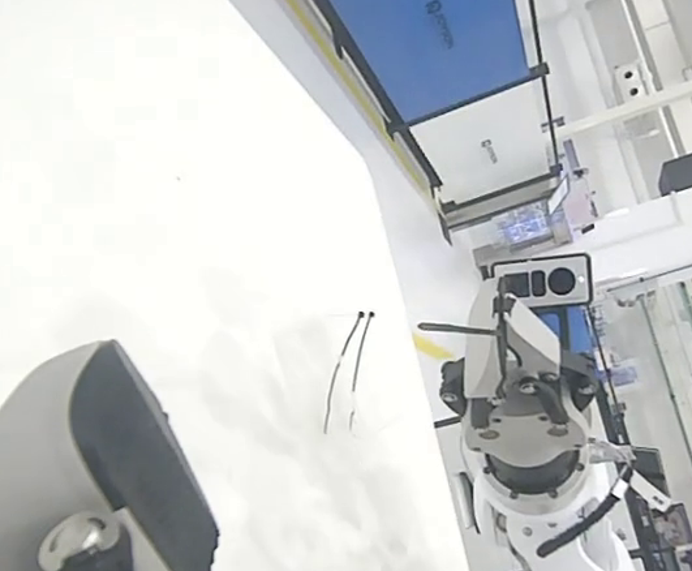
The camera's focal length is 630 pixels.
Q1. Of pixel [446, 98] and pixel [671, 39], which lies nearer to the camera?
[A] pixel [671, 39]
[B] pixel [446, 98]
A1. B

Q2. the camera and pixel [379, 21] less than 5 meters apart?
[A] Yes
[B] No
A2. A

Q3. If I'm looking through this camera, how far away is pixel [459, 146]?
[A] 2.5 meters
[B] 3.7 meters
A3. B

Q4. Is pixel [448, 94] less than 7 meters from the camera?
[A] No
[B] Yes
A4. B

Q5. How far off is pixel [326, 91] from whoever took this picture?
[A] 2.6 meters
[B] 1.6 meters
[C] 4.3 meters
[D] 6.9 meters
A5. A

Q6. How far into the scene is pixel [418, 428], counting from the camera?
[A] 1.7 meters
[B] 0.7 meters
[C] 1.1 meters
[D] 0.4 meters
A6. B

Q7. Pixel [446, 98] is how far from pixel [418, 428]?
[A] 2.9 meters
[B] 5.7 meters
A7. A

